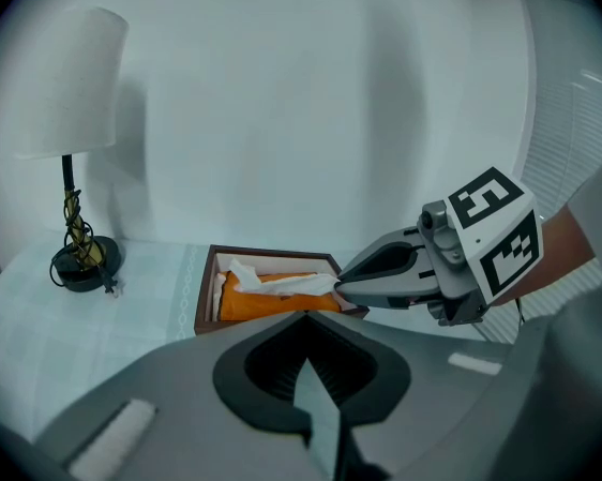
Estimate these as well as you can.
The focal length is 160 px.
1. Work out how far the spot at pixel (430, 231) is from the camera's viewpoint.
Estimated at 12.8 centimetres.
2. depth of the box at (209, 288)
The camera is 16.0 centimetres from the box at (209, 288).
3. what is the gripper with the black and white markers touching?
it's touching the end of a white tissue.
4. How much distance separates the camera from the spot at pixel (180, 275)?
Around 26.3 centimetres.
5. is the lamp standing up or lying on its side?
the lamp is standing upright.
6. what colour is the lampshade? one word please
white
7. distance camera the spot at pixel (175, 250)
Roughly 30.5 centimetres.
